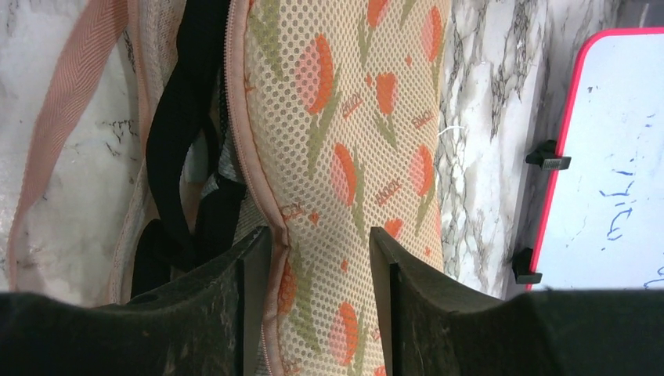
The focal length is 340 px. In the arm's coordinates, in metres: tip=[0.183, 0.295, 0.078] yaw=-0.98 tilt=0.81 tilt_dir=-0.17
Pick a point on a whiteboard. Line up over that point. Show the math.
Whiteboard: at (600, 239)
Spot straight below the gripper: (318, 232)
Error right in the picture ≈ 0.397 m
Error up in the picture ≈ -0.121 m
Picture right, in the arm's axes = (cos(yaw), sin(yaw)) = (cos(-0.98), sin(-0.98)) = (0.557, -0.830)
Picture up, in the arm's axes = (-sin(yaw), cos(yaw)) = (0.830, 0.557)
Move = error right · picture right + error up · picture up = 0.397 · (0.557, -0.830) + (-0.121) · (0.830, 0.557) = (0.121, -0.397) m
Target = tip + move = (0.183, 0.295) + (0.121, -0.397) = (0.304, -0.102) m
Length of the move = √(0.121² + (-0.397)²) = 0.415 m
Already lined up (within 0.02 m)? 0.415 ≥ 0.02, so no
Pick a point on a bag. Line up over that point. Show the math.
Bag: at (333, 63)
Spot straight below the gripper: (318, 232)
Error right in the picture ≈ 0.011 m
Error up in the picture ≈ 0.070 m
Picture right, in the arm's axes = (cos(yaw), sin(yaw)) = (cos(-0.98), sin(-0.98)) = (0.557, -0.830)
Picture up, in the arm's axes = (-sin(yaw), cos(yaw)) = (0.830, 0.557)
Move = error right · picture right + error up · picture up = 0.011 · (0.557, -0.830) + 0.070 · (0.830, 0.557) = (0.064, 0.030) m
Target = tip + move = (0.183, 0.295) + (0.064, 0.030) = (0.247, 0.325) m
Length of the move = √(0.064² + 0.030²) = 0.071 m
Already lined up (within 0.02 m)? 0.071 ≥ 0.02, so no
